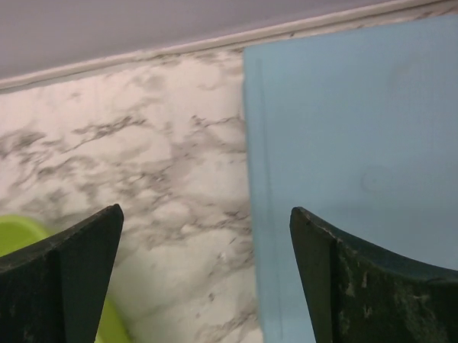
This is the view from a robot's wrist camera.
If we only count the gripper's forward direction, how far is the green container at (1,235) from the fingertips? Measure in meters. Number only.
0.071
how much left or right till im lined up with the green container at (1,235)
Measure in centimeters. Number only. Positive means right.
-21.9
